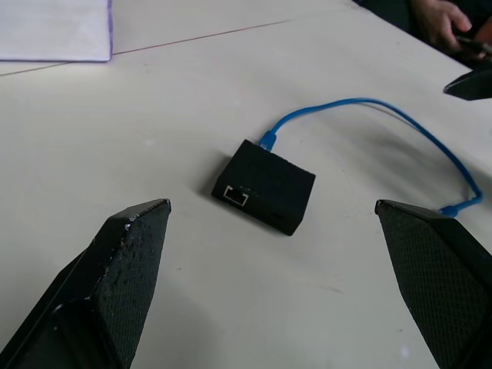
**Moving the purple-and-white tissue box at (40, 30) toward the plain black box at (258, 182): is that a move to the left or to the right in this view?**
Right

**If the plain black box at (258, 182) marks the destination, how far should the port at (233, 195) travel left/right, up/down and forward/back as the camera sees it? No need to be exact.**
Right: 15 mm, up: 8 mm and forward: 4 mm

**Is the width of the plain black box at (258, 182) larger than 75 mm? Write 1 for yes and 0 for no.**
0

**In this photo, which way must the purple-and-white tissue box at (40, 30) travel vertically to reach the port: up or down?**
Down

